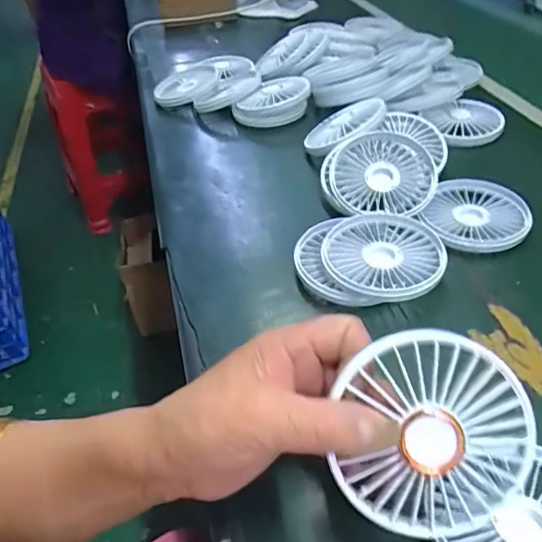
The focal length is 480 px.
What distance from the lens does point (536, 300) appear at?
1.141 feet

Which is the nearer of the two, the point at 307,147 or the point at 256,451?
the point at 256,451

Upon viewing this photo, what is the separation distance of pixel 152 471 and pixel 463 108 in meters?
0.502

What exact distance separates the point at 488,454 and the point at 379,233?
0.211 m

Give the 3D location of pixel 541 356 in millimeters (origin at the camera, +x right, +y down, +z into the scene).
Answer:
(175, 55, 309)

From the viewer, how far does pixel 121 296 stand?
1.330 meters

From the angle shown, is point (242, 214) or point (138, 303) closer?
point (242, 214)

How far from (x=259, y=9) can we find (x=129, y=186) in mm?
773

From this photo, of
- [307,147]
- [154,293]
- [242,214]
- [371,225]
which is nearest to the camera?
[371,225]

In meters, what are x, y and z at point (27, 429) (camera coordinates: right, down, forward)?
(-0.143, 0.093, 0.281)

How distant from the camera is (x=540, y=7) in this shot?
2.794ft

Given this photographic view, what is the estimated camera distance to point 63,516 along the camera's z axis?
24.7cm

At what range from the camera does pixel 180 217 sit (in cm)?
44.3

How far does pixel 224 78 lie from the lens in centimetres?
64.4

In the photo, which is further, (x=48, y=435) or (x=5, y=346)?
(x=5, y=346)

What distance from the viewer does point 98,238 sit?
150.0cm

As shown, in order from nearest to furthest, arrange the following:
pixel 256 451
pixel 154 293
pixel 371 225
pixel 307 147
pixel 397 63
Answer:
1. pixel 256 451
2. pixel 371 225
3. pixel 307 147
4. pixel 397 63
5. pixel 154 293

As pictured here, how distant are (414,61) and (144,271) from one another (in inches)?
28.83

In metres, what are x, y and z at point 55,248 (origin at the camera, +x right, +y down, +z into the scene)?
(-0.714, -0.073, 1.582)

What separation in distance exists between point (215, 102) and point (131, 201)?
979mm

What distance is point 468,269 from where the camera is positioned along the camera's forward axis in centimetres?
36.6

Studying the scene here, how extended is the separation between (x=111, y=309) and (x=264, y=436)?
124.1 centimetres

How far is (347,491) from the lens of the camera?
21.1 cm
